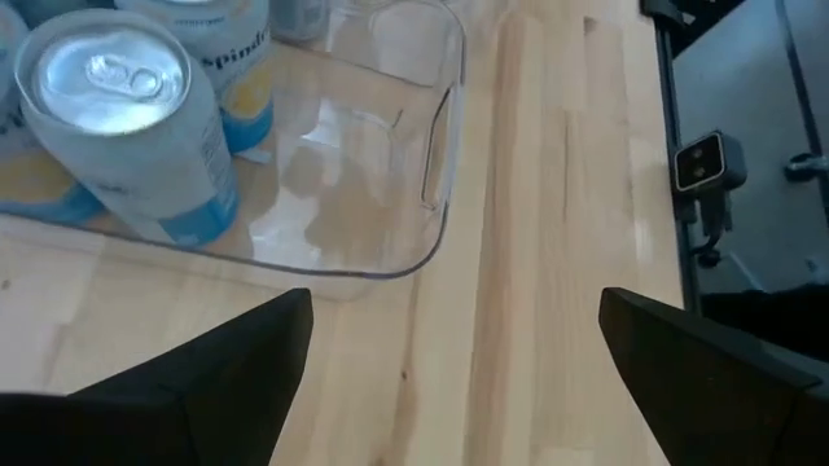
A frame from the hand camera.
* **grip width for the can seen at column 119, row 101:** 0.064 meters
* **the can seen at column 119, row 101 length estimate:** 0.122 meters
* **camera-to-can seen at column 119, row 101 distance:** 0.149 meters
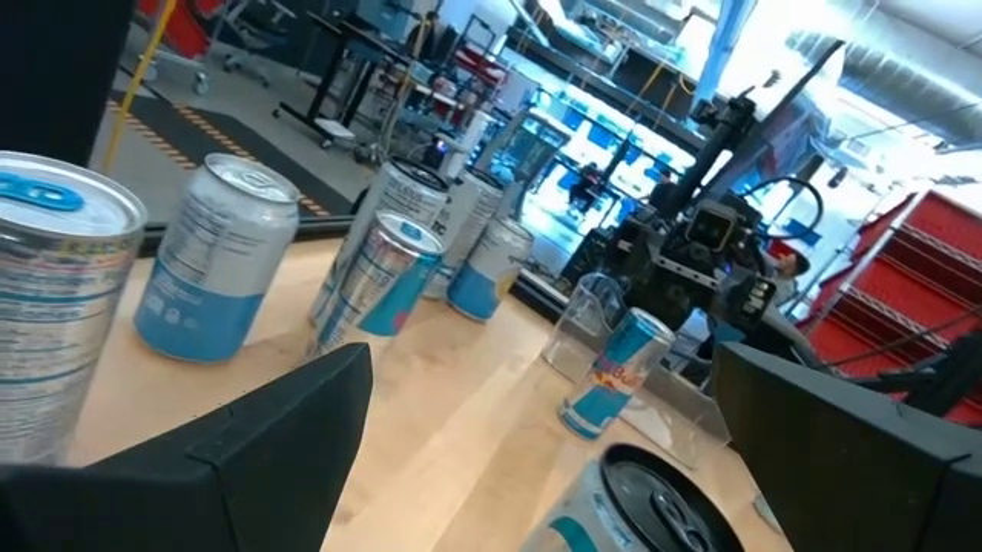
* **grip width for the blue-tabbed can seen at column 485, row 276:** 0.062 meters
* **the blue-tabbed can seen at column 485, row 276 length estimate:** 0.129 meters
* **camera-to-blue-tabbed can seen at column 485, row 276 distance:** 0.596 meters
